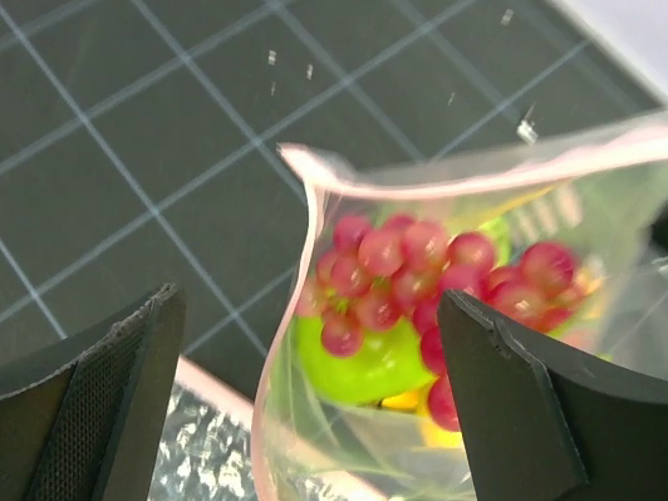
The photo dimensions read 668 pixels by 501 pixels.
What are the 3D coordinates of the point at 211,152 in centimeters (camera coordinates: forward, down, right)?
(41.9, -8.4, -10.5)

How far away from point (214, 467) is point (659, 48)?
1.901 feet

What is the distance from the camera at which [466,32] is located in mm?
486

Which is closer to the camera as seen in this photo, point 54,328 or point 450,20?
point 54,328

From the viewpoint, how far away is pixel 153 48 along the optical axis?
442 millimetres

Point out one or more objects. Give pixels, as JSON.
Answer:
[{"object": "green apple", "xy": [362, 362]}]

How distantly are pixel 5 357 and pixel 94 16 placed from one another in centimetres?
31.0

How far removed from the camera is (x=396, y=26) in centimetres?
47.8

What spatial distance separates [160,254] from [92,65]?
19.0cm

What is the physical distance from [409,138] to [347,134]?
57 millimetres

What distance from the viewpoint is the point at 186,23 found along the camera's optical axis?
1.488 ft

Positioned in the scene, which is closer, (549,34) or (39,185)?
(39,185)

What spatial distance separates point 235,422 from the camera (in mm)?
359

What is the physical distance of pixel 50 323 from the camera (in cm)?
36.5

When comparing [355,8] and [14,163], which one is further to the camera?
[355,8]

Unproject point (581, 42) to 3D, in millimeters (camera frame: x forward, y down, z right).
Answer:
(499, -213, 253)

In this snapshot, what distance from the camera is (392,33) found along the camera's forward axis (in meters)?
0.47

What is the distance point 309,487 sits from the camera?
0.35m
